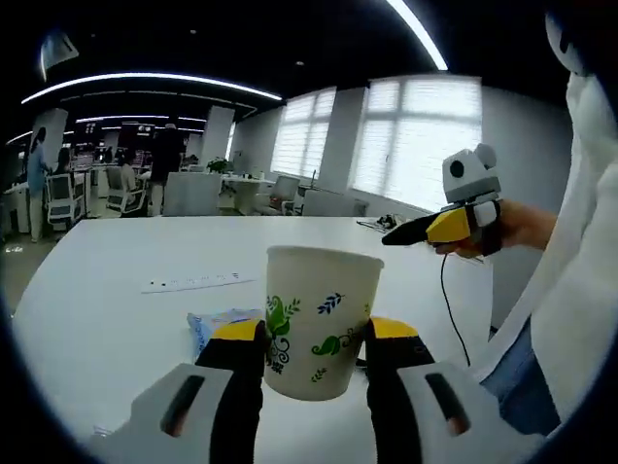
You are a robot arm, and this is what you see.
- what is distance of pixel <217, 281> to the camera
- Roughly 1.5 ft
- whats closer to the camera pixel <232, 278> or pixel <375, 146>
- Pixel <232, 278>
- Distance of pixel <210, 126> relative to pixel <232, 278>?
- Roughly 19.3 ft
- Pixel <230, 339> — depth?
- Roughly 0.3 ft
